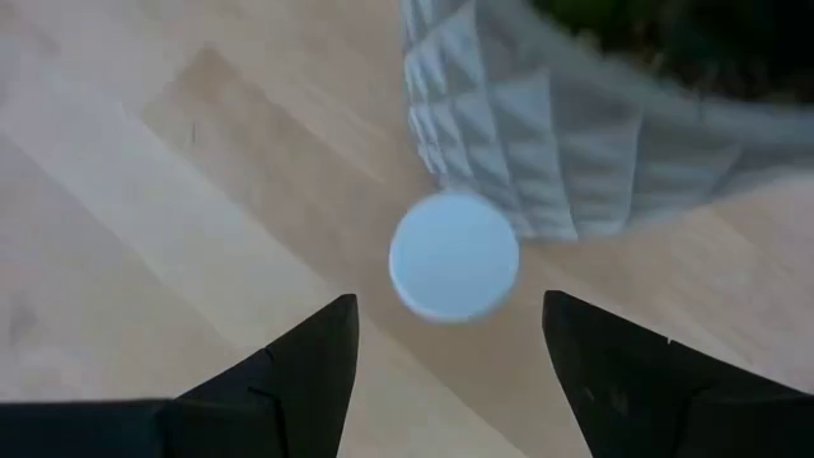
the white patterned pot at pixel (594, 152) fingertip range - 5.2 cm
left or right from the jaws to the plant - right
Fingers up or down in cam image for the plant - up
